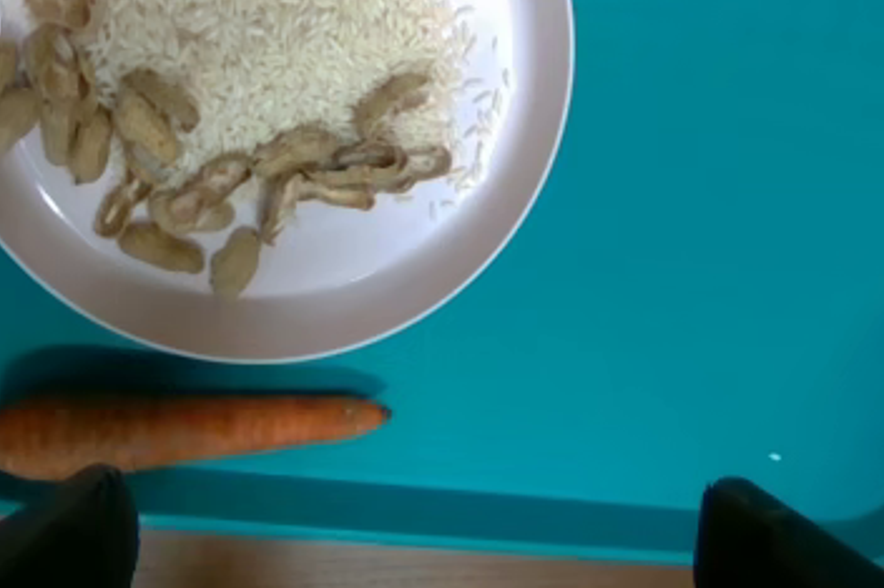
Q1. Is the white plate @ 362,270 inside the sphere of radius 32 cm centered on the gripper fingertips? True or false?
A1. True.

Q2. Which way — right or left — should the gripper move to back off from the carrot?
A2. Right.

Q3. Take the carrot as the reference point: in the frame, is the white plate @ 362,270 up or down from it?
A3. Up.

